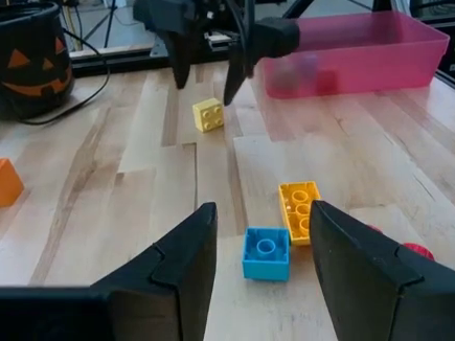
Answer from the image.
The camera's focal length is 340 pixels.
Would the small blue brick near (266, 258) lead if the small blue brick near (266, 258) and the small yellow brick near (207, 110) got reeled in toward the camera together?
Answer: yes
Suppose a haze effect is added that grows stronger toward the bottom of the picture; which of the small yellow brick near (207, 110) or the small blue brick near (266, 258) looks hazier?
Answer: the small blue brick
Is the sign of range_to(the small yellow brick near (207, 110)) minus range_to(the small blue brick near (266, 258)) negative or positive?
Answer: positive
